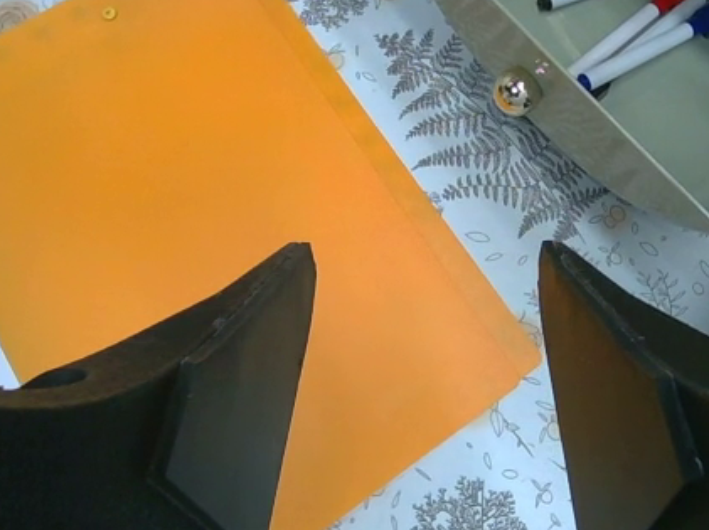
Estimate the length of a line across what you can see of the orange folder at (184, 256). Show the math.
True size ≈ 21.3 cm
Edges: (19, 375), (371, 123)
Size in pixels = √((371 - 19)² + (375 - 123)²) = 433 px
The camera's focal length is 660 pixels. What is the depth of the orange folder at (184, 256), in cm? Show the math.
Depth = focal length · true size / size in pixels = 660 · 21.3 / 433 = 32.5 cm
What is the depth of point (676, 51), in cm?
35.1
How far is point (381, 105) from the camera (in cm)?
36.9
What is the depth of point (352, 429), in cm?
31.9
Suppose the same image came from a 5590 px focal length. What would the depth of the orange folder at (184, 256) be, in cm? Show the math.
Depth = focal length · true size / size in pixels = 5590 · 21.3 / 433 = 275.0 cm
